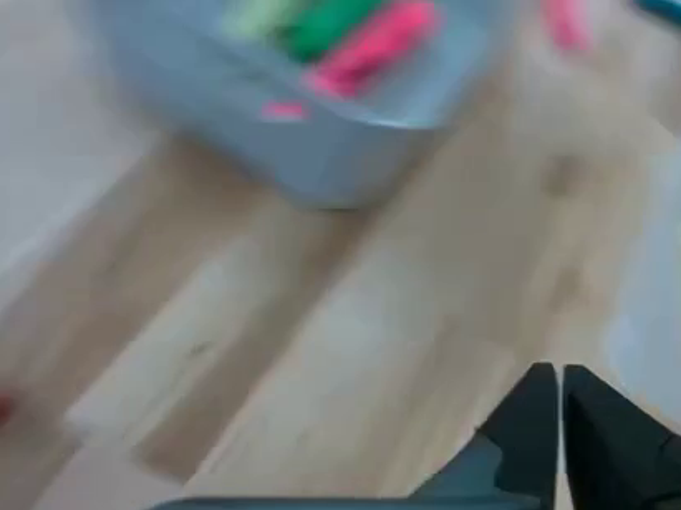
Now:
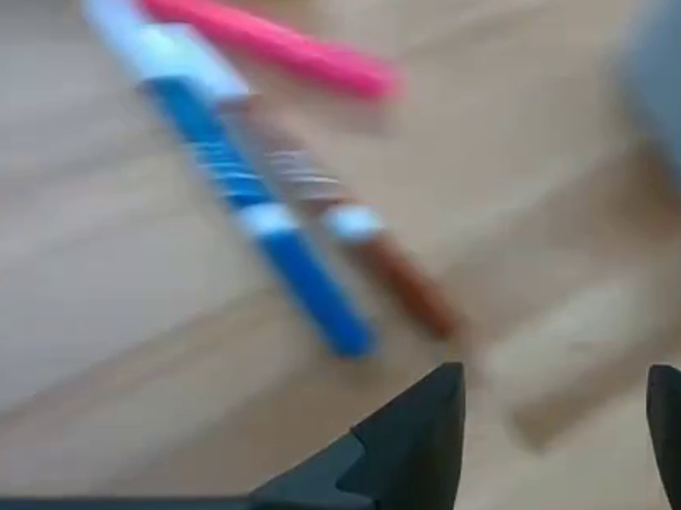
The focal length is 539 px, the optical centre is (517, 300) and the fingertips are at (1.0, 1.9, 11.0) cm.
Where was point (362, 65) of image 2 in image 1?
out of view
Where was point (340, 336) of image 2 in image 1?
out of view
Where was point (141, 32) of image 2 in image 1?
out of view
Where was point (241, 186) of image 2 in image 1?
out of view
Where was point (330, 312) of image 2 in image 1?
out of view
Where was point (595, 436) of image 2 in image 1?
[254, 428]
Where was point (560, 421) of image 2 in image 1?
[206, 438]
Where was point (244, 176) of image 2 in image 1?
out of view
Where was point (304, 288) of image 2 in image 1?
out of view
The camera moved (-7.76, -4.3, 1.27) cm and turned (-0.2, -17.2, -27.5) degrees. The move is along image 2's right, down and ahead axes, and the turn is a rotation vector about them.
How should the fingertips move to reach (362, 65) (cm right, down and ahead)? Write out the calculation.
Match in image 1: out of view, so can't triangulate
Estimated depth ≈ 18.4 cm
Right of the camera = (x - centre x) * depth / focal length = (362 - 517) * 18.4 / 539 = -5.3 cm
Down from the camera = (y - centre y) * depth / focal length = (65 - 300) * 18.4 / 539 = -8.0 cm
From the fingertips = (right, down, depth) - fingertips = (-5.3, -8.0, 18.4) - (1.0, 1.9, 11.0) = (-6.3, -9.9, 7.4) cm
If I closed now, would that point be between the fingertips? no
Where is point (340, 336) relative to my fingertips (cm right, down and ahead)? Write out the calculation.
Match in image 1: out of view, so can't triangulate
Estimated depth ≈ 17.5 cm
Right of the camera = (x - centre x) * depth / focal length = (340 - 517) * 17.5 / 539 = -5.7 cm
Down from the camera = (y - centre y) * depth / focal length = (336 - 300) * 17.5 / 539 = 1.2 cm
From the fingertips = (right, down, depth) - fingertips = (-5.7, 1.2, 17.5) - (1.0, 1.9, 11.0) = (-6.7, -0.7, 6.5) cm
If I closed now, would that point be between the fingertips? no
